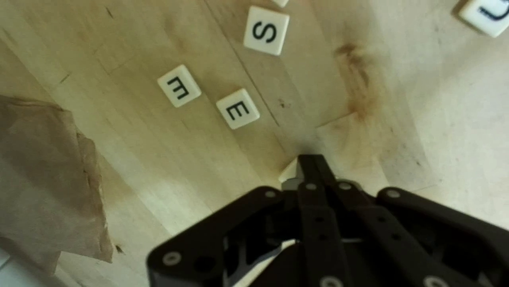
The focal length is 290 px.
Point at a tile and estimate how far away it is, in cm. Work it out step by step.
Location: (267, 22)
Edge pixels: (246, 25), (284, 36)
Apparent size = sqrt((284 - 246)^2 + (36 - 25)^2) = 40 px
Actual size: about 1.9 cm
Distance = focal length * actual size / apparent size = 290 * 1.9 / 40 = 13.8 cm
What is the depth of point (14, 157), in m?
0.213
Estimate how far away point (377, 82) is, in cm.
14.4
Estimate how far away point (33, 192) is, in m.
0.228
